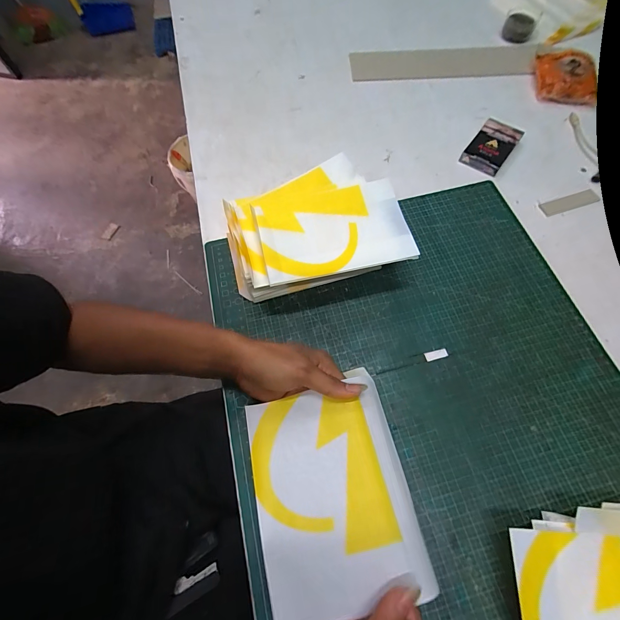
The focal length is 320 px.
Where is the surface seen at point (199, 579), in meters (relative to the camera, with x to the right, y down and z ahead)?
(-0.133, 0.324, 0.379)

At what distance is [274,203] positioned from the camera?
0.406 m

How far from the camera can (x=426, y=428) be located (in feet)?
1.148

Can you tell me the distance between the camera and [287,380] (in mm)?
294

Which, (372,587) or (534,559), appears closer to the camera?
(372,587)

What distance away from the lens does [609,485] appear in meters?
0.329

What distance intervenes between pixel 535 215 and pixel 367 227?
281 millimetres

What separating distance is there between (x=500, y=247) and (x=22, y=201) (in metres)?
2.150

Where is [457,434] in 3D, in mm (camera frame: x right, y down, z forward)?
(162, 137, 347)

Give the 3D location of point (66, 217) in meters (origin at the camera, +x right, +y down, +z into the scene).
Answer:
(-1.174, -0.447, 1.522)

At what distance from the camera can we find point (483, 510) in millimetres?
319

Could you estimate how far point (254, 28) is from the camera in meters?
0.712

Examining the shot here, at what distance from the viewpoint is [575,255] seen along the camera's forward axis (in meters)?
0.447

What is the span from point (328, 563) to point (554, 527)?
0.690 feet

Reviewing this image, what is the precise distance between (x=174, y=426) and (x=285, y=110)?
22.91 inches

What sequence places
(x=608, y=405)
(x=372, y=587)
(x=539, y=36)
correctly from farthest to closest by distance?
(x=539, y=36), (x=608, y=405), (x=372, y=587)

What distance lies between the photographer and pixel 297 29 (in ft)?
2.223

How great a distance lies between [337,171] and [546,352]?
0.354 meters

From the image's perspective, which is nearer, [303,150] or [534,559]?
[534,559]

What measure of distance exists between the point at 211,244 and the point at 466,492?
0.446m

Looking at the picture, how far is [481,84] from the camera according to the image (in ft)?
1.904

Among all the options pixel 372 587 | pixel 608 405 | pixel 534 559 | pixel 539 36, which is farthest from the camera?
pixel 539 36

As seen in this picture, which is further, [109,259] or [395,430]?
[109,259]
